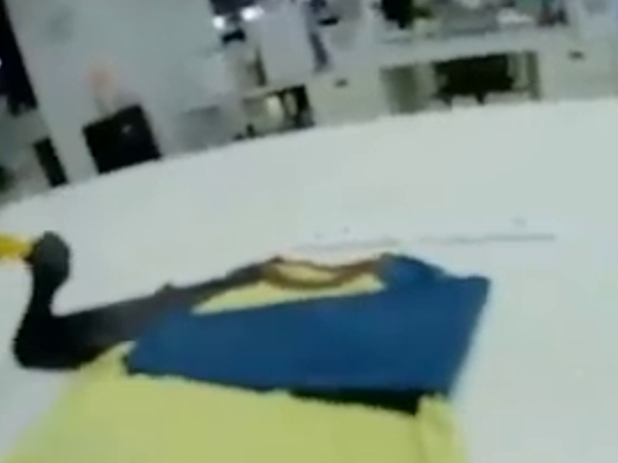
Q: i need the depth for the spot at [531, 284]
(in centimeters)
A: 38.7 cm
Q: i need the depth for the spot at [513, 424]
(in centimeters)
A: 26.2 cm
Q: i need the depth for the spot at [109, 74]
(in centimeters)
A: 258.9 cm
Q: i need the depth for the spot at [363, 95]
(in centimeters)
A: 238.1 cm
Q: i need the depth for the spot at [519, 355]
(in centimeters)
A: 31.4 cm
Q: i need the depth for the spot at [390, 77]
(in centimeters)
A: 249.2 cm
